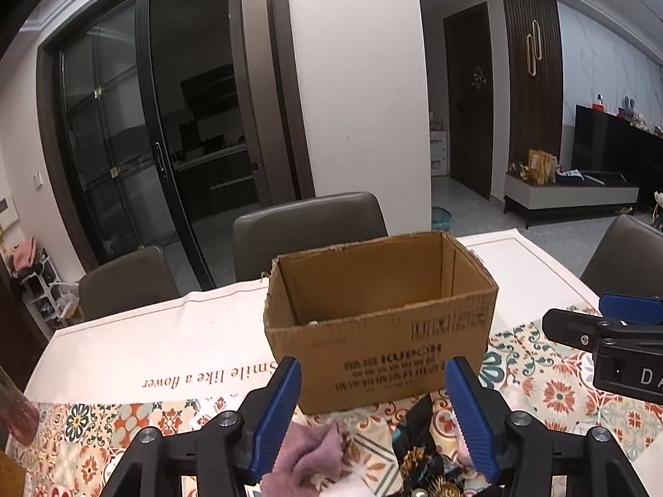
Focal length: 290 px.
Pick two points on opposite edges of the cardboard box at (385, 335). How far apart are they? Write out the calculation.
Physical size ≈ 20.2 cm
Opposite edges: (369, 241), (397, 399)
Size in pixels = sqrt((397 - 369)^2 + (399 - 241)^2) = 160 px
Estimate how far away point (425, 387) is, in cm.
33.8
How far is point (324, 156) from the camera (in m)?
1.241
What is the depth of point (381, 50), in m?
0.984
